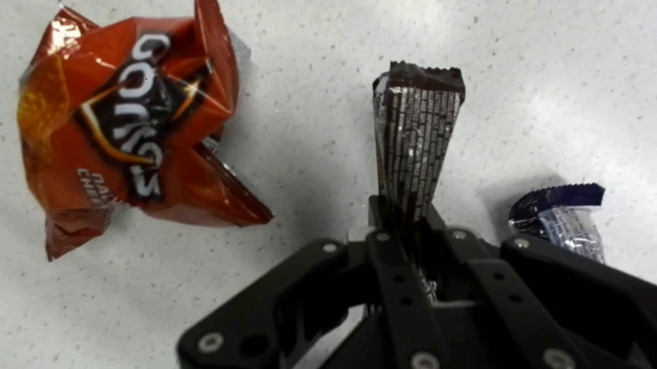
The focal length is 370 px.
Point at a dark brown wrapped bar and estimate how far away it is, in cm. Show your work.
Location: (423, 136)
Opposite edges: (402, 215), (422, 67)
Size in the image = √((422 - 402)² + (215 - 67)²) = 149 px
Real size ≈ 5.6 cm
Depth = focal length × real size / size in the image = 370 × 5.6 / 149 = 13.9 cm
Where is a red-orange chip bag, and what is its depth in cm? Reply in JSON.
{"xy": [128, 128], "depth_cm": 14.2}
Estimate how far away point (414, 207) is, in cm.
14.4
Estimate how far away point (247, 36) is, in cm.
20.5
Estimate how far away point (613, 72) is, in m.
0.193
